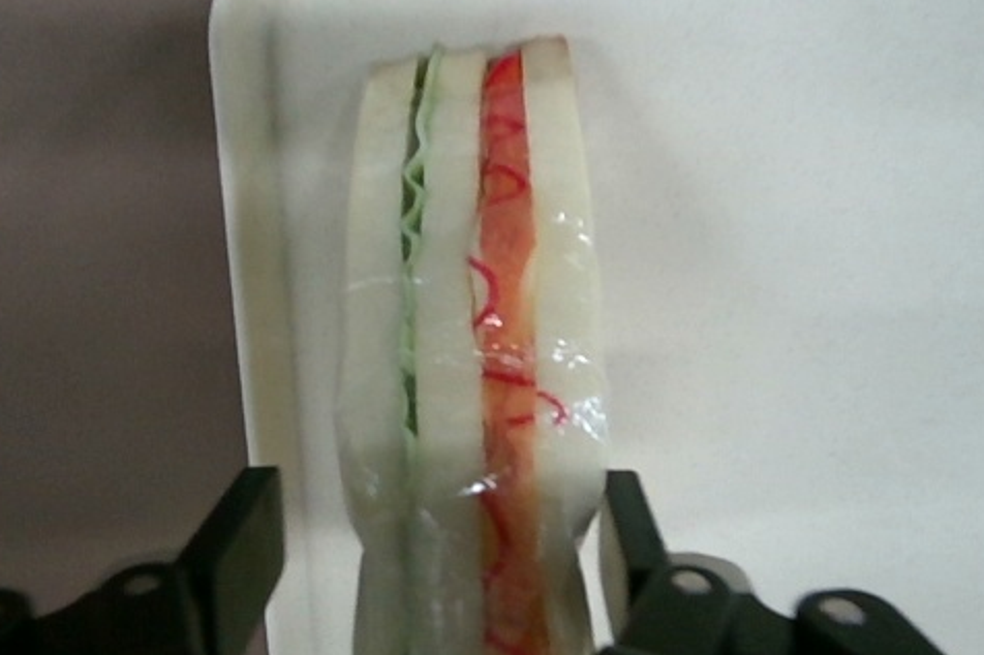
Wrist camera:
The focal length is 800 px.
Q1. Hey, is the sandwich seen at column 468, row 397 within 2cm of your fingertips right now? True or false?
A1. false

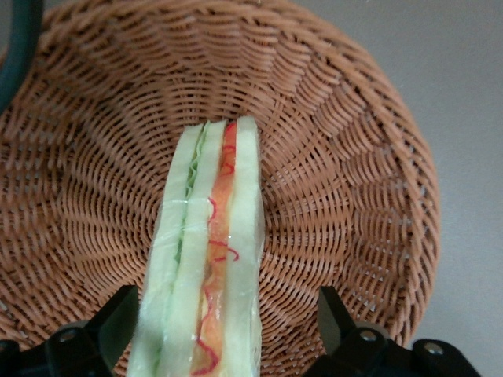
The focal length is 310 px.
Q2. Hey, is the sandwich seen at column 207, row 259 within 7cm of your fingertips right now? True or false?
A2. true

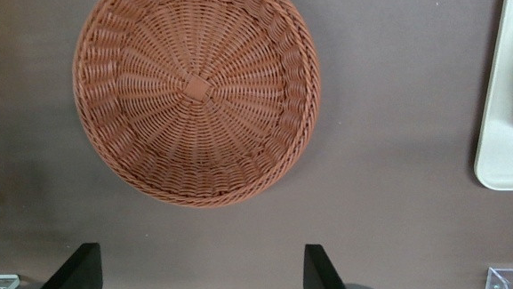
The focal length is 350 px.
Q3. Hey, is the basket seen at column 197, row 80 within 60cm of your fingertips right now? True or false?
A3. true

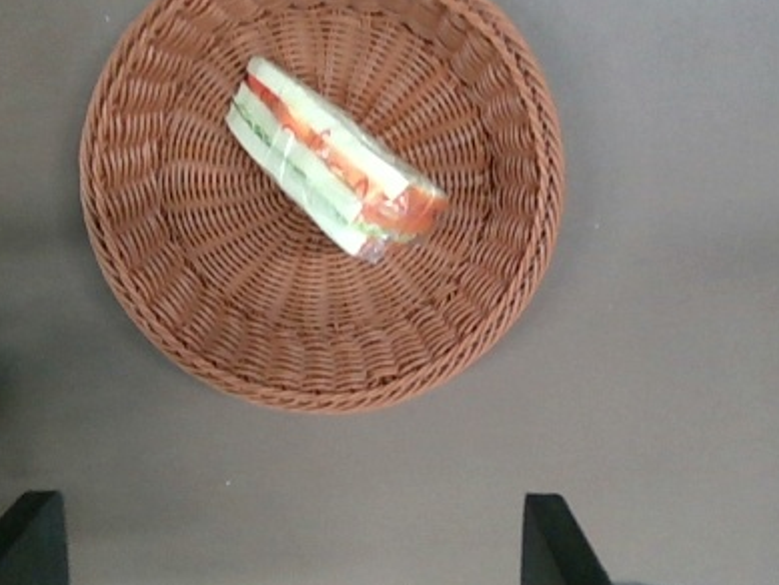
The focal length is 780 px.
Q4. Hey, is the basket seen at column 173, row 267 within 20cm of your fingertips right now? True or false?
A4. false

